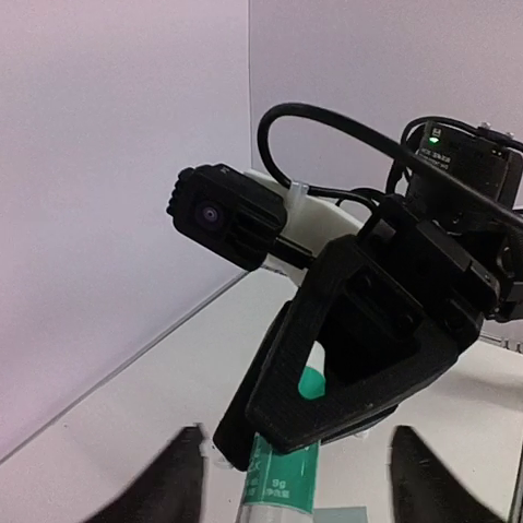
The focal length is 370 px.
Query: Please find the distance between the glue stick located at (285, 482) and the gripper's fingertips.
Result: 1.2 cm
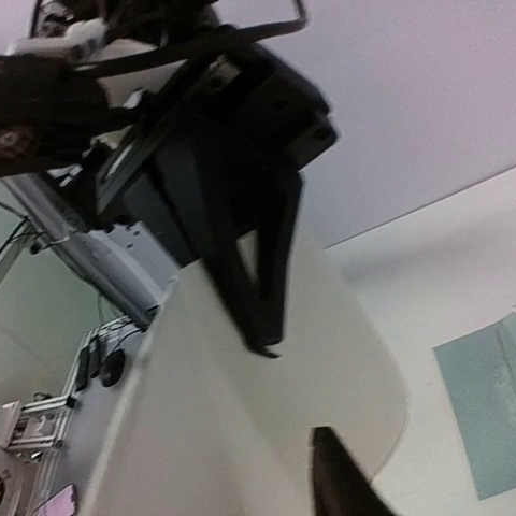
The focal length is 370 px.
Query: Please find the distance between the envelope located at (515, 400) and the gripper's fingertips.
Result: 41.8 cm
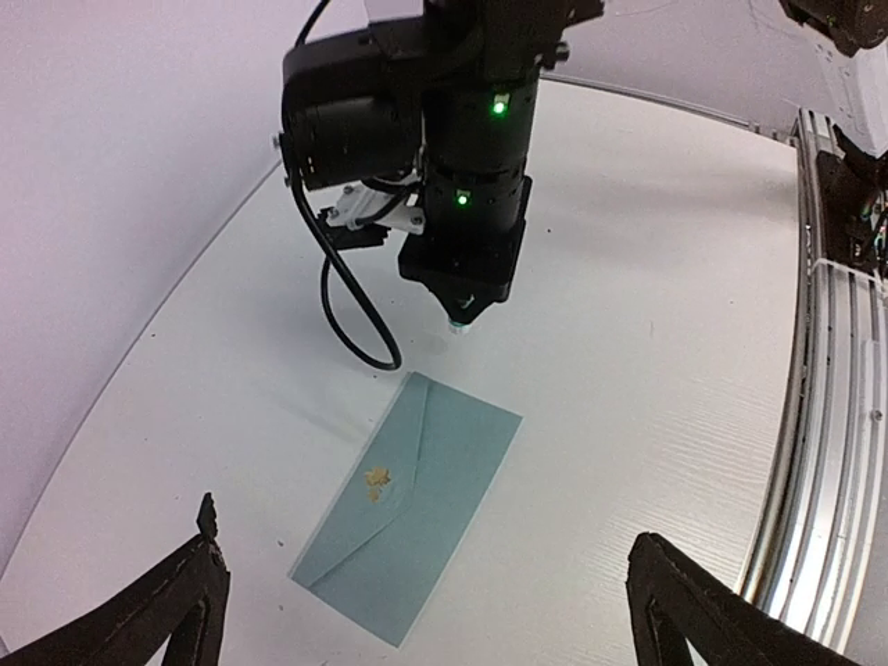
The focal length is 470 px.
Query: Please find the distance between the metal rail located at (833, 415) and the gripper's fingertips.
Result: 43.3 cm
